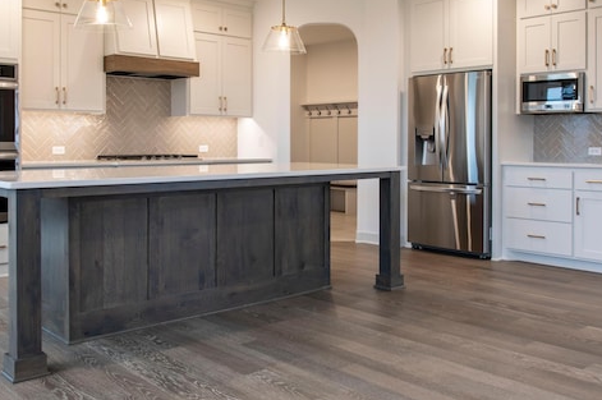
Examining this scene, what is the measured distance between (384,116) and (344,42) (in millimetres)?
3275

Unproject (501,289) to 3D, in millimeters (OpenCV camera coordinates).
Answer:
(1422, 632, 4578)

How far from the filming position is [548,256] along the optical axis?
18.1 ft

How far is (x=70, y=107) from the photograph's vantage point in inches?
217

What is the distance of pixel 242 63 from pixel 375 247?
242 cm

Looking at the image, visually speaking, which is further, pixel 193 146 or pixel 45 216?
pixel 193 146

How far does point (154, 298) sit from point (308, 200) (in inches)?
51.9

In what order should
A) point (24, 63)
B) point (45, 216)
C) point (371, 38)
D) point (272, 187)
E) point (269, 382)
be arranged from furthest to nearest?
point (371, 38) → point (24, 63) → point (272, 187) → point (45, 216) → point (269, 382)

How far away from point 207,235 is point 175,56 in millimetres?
2856

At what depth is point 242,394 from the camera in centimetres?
263

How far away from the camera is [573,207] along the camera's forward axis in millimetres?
5277

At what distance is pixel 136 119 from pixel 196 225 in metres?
2.90

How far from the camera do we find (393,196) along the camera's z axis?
14.7ft

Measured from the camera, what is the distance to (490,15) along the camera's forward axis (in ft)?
18.5

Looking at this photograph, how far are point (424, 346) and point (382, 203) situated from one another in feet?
4.78

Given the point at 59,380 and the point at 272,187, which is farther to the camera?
the point at 272,187

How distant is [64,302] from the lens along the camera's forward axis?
326 cm

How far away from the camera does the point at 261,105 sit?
6824mm

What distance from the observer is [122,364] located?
298cm

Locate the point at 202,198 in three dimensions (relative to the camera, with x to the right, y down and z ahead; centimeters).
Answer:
(-58, -1, 375)

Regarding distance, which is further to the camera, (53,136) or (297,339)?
(53,136)

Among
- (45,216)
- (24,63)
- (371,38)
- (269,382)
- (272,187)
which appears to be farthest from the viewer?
(371,38)

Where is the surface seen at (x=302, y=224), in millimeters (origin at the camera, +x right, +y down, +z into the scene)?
(8, 165, 4367)
